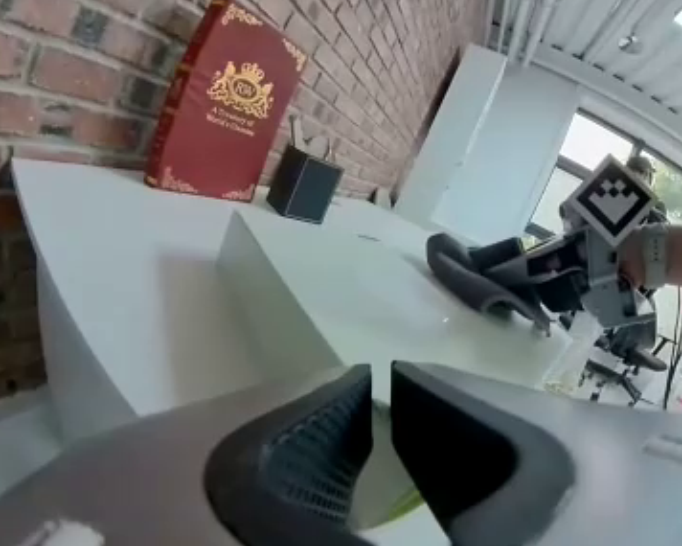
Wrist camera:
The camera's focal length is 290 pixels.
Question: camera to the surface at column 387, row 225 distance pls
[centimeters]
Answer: 93.3 cm

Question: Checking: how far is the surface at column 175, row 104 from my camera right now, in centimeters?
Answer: 31.6 cm

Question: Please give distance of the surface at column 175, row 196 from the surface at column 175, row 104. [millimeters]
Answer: 123 mm

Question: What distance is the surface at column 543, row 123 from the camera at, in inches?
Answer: 94.2 in

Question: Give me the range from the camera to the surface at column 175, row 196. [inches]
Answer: 14.7 in

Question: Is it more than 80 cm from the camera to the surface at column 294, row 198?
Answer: No

